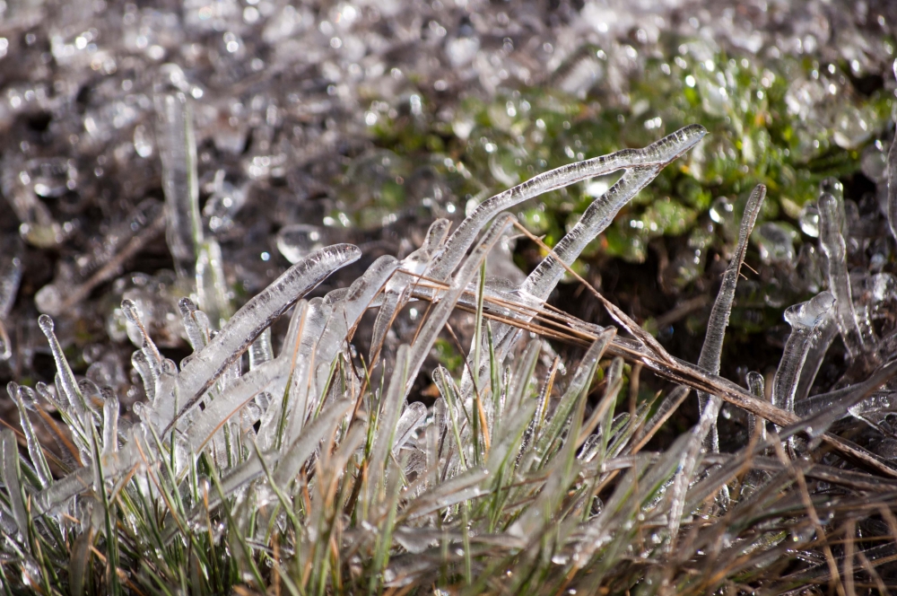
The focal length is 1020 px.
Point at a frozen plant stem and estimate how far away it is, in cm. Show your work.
Position in the image: (180, 180)
Endpoints: (171, 94), (187, 277)
Apparent size = √((187 - 171)² + (277 - 94)²) = 184 px
Physical size ≈ 6.0 cm
Depth = focal length · physical size / apparent size = 1020 · 6.0 / 184 = 33.3 cm
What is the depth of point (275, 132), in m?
0.388
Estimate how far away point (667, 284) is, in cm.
30.5
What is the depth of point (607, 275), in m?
0.313
